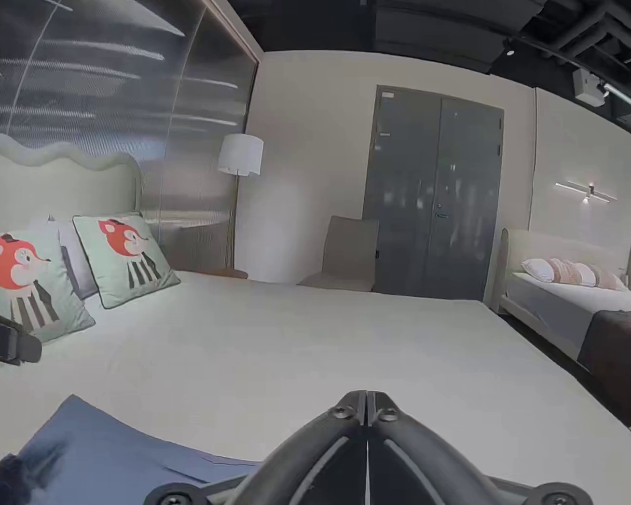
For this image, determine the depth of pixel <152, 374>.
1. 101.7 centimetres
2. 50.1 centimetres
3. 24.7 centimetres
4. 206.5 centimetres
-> 2
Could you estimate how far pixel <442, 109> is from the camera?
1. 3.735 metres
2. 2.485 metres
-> 2
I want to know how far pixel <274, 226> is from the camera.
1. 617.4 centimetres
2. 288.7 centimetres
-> 2
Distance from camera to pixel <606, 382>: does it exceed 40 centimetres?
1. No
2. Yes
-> 2
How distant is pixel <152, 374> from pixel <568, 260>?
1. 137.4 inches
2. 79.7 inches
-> 1
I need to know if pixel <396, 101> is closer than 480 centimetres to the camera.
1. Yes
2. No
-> 1
